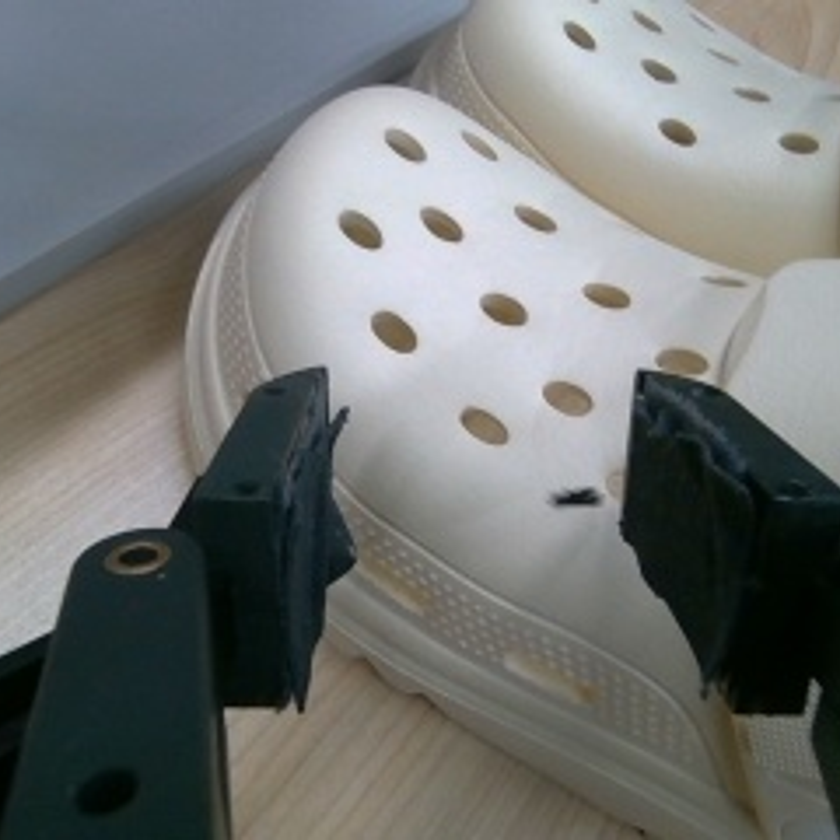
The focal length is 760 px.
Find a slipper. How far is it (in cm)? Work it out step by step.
Pixel: (418, 267)
Opposite edges: (493, 740), (647, 234)
Span in pixels = √((647 - 493)² + (740 - 234)²) = 529 px
Actual span ≈ 11.0 cm
Distance from the camera = focal length × actual span / span in pixels = 760 × 11.0 / 529 = 15.8 cm
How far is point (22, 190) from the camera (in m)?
0.20
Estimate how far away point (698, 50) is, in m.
0.20
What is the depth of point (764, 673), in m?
0.08
